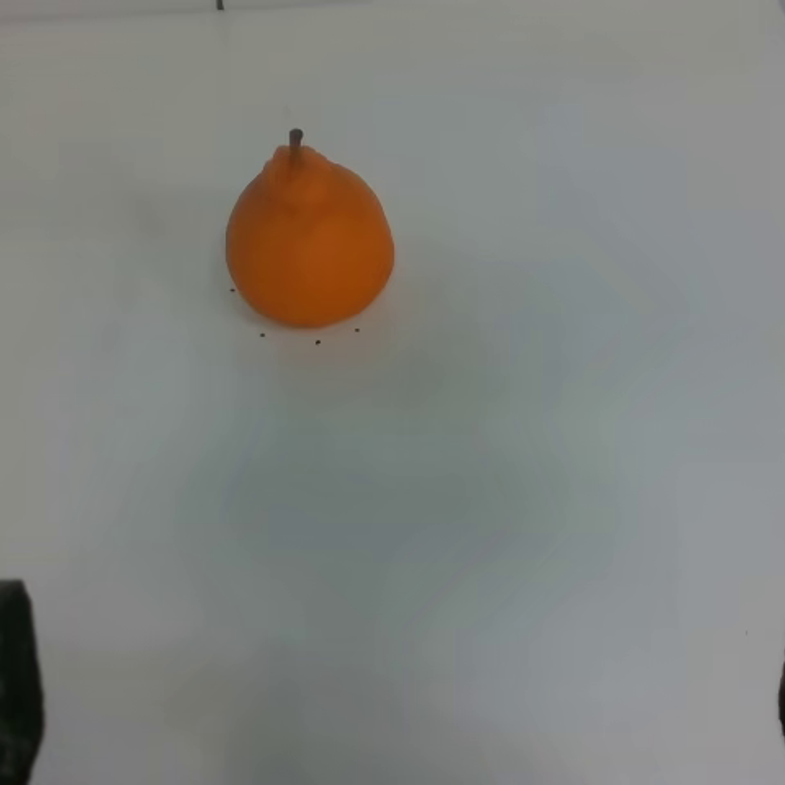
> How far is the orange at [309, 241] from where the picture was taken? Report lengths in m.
Depth: 0.461 metres.
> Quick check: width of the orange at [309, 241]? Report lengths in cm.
Around 8.2 centimetres across.
